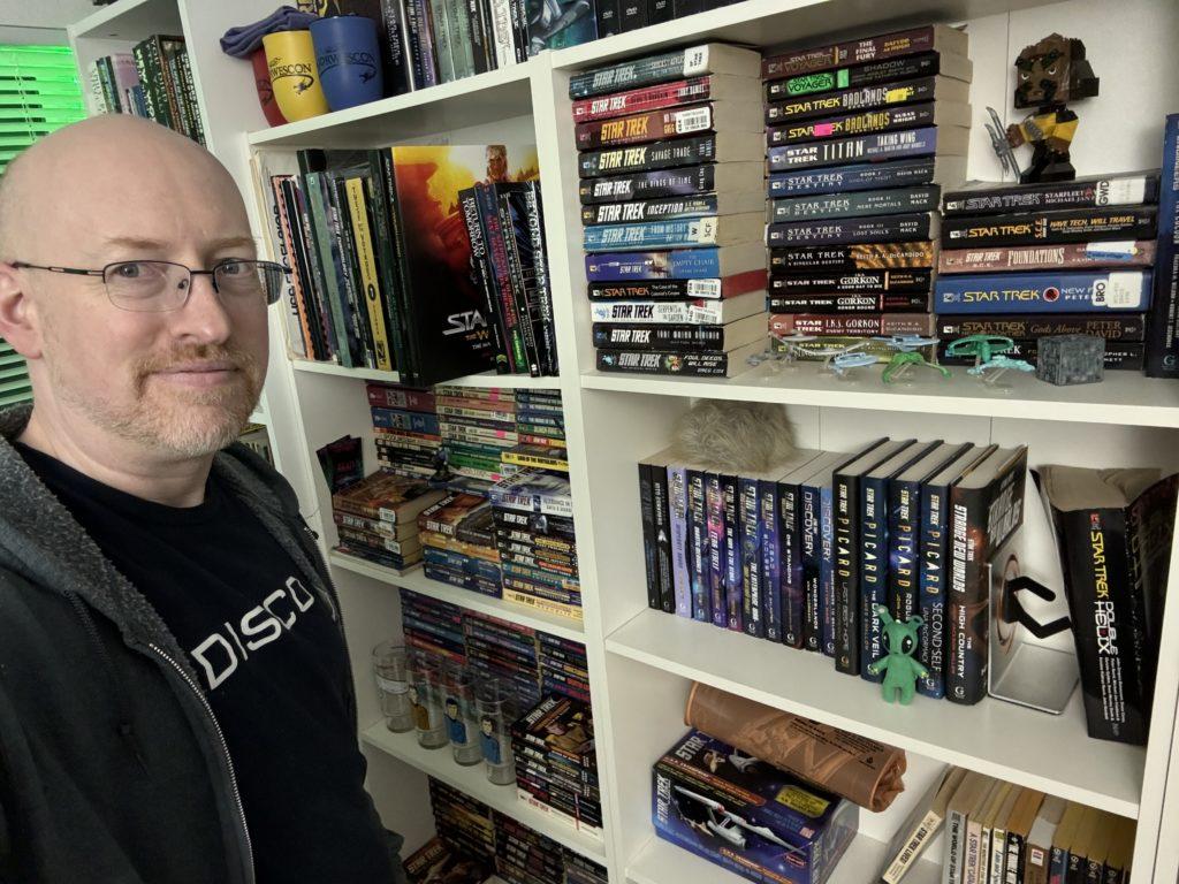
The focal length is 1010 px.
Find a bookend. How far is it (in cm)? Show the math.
Position in the image: (1022, 654)
Endpoints: (1009, 558), (1044, 710)
Size in the image = sqrt((1044 - 1009)^2 + (710 - 558)^2) = 156 px
True size ≈ 13.7 cm
Distance = focal length * true size / size in the image = 1010 * 13.7 / 156 = 88.7 cm
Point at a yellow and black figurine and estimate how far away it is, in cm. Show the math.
Position in the image: (1049, 98)
Endpoints: (1041, 181), (1058, 35)
Size in the image = sqrt((1058 - 1041)^2 + (181 - 35)^2) = 147 px
True size ≈ 11.7 cm
Distance = focal length * true size / size in the image = 1010 * 11.7 / 147 = 80.4 cm
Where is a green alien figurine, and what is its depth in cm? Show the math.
Position in the image: (898, 657)
Endpoints: (884, 606), (902, 705)
Size in the image = sqrt((902 - 884)^2 + (705 - 606)^2) = 101 px
True size ≈ 8.7 cm
Distance = focal length * true size / size in the image = 1010 * 8.7 / 101 = 87.0 cm
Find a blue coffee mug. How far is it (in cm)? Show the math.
Position in the image: (348, 60)
Endpoints: (339, 15), (357, 104)
Size in the image = sqrt((357 - 339)^2 + (104 - 15)^2) = 91 px
True size ≈ 9.5 cm
Distance = focal length * true size / size in the image = 1010 * 9.5 / 91 = 105.4 cm
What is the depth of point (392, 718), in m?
1.355
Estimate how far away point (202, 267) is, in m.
0.781
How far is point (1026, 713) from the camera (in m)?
0.849
